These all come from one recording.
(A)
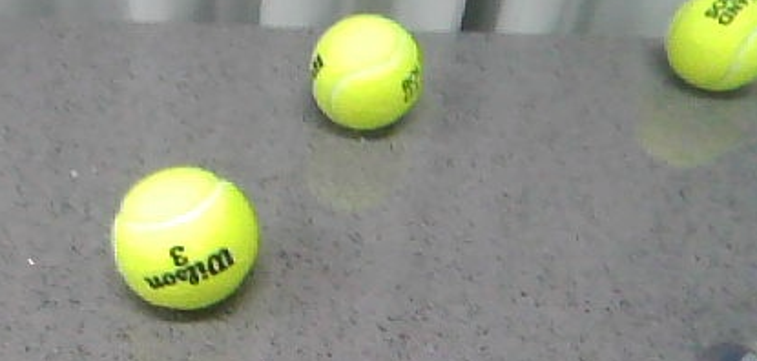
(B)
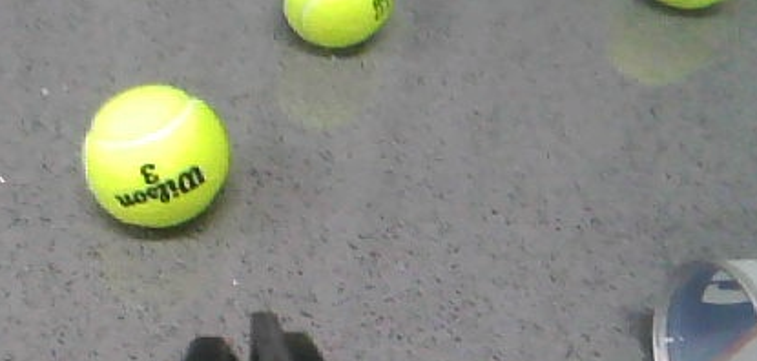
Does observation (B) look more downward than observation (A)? yes
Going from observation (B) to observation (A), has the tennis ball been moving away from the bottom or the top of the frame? the top
